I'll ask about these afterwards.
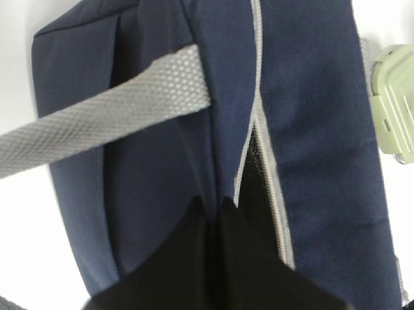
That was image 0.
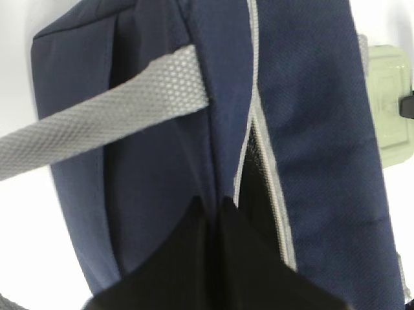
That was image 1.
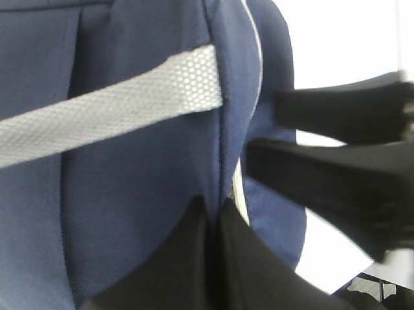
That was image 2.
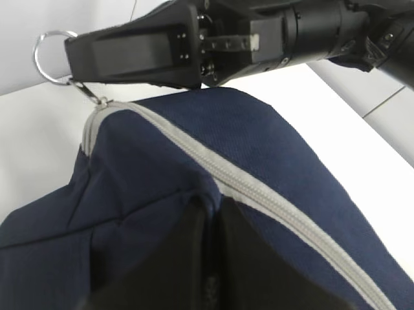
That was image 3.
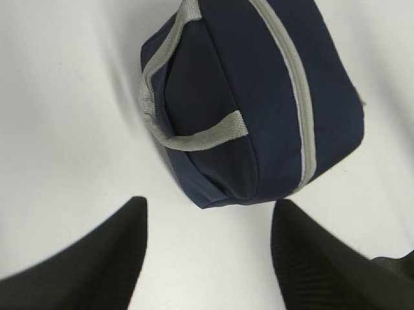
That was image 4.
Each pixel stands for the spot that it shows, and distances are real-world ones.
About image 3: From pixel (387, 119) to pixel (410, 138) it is 0.059 m.
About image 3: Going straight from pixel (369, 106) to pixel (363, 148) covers 0.126 m.
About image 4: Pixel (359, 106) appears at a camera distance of 0.280 m.
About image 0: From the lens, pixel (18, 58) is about 0.266 m away.
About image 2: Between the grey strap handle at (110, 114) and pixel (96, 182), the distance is 0.038 m.
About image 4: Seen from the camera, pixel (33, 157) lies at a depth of 0.383 m.
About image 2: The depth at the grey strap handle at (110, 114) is 0.106 m.
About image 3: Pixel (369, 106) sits 0.698 m from the camera.
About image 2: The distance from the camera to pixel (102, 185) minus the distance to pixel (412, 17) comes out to -0.564 m.
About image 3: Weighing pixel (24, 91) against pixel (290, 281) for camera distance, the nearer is pixel (290, 281).
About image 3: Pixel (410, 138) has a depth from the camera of 0.663 m.
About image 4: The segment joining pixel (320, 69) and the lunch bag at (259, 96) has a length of 0.062 m.
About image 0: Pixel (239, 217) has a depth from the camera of 0.100 m.
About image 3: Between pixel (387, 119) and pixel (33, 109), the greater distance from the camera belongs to pixel (387, 119).
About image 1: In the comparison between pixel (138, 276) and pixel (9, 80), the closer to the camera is pixel (138, 276).
